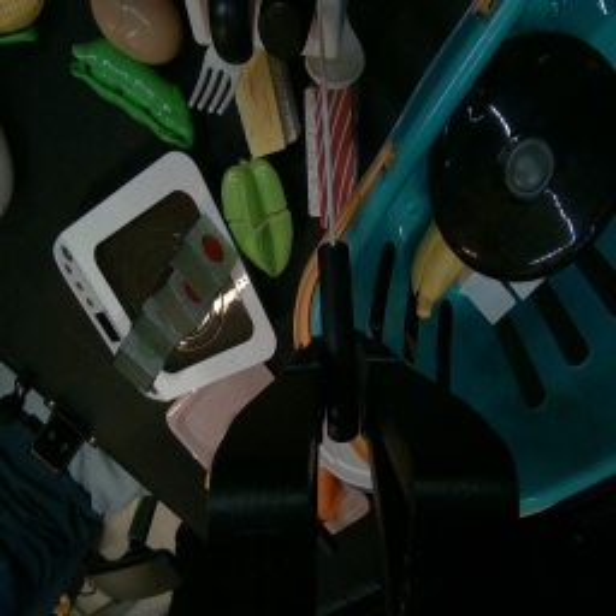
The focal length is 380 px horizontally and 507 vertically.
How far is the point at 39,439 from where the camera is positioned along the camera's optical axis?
1.413ft

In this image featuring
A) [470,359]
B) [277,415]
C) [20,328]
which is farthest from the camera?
[20,328]

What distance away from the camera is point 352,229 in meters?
0.18

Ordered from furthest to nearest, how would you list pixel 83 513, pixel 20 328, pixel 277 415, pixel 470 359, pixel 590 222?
pixel 83 513 > pixel 20 328 > pixel 470 359 > pixel 590 222 > pixel 277 415

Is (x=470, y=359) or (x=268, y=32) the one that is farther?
(x=470, y=359)

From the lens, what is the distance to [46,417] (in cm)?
45.6

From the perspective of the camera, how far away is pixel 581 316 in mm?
244

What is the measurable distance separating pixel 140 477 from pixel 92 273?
0.836 ft

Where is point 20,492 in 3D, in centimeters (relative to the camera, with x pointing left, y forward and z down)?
(48.0, 62.0, 23.2)

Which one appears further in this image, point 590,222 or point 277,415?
point 590,222

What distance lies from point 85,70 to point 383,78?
0.681ft

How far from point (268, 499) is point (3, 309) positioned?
1.541 ft

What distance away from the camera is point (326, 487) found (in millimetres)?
400

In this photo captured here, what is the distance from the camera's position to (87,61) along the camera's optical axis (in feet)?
0.84

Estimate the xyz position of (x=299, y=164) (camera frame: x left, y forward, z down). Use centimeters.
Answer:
(0.8, 29.3, -8.2)

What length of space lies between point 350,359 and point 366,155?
186mm

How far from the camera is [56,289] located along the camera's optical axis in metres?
0.38

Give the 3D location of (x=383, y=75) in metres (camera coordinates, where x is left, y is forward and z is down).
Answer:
(-0.051, 0.259, -0.119)

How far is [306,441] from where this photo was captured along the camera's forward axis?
0.264 ft

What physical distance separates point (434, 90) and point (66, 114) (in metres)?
0.30

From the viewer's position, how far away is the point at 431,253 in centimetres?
27.6

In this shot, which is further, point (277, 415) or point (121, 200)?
point (121, 200)

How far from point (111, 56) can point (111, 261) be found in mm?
123
